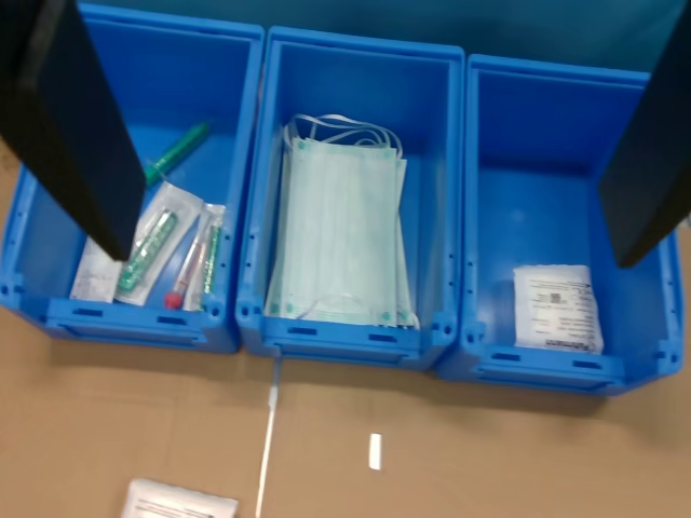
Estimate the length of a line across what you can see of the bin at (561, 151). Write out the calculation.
Physical span: about 25.0 cm
Edges: (555, 390), (591, 68)
Apparent span = sqrt((591 - 555)^2 + (390 - 68)^2) = 324 px
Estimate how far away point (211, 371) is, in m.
0.532
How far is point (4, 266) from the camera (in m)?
0.444
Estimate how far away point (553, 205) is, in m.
0.615
